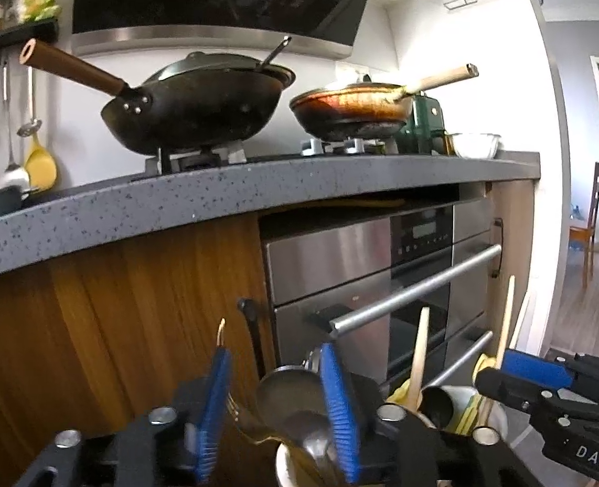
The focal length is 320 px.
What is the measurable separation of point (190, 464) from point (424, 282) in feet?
1.491

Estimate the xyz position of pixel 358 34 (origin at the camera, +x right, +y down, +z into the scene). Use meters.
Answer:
(0.251, -0.852, 1.106)

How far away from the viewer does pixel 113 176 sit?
28.08 inches

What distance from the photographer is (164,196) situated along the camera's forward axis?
0.825ft

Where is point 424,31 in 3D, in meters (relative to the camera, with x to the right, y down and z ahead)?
(0.533, -0.900, 1.074)

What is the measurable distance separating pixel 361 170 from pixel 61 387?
0.405 meters

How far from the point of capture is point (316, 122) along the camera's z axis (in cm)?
73.5

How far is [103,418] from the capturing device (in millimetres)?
258

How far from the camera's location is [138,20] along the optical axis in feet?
1.981

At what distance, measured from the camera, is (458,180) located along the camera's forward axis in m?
0.509

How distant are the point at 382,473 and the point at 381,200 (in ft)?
1.693

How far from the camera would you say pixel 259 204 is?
0.304 metres

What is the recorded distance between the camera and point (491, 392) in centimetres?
15.5

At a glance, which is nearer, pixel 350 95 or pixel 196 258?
pixel 196 258

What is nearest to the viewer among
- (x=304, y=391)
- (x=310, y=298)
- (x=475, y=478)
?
(x=475, y=478)

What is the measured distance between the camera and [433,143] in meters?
1.079

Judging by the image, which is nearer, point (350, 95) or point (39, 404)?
point (39, 404)

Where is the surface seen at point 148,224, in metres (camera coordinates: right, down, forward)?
(-0.124, -0.018, 0.247)

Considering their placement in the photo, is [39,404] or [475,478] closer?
[475,478]

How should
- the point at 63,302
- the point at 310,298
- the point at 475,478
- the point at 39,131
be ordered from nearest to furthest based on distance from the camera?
1. the point at 475,478
2. the point at 63,302
3. the point at 310,298
4. the point at 39,131

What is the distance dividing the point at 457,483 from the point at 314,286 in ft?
1.089

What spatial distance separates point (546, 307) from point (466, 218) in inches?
27.66

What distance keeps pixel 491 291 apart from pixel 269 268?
66.7cm
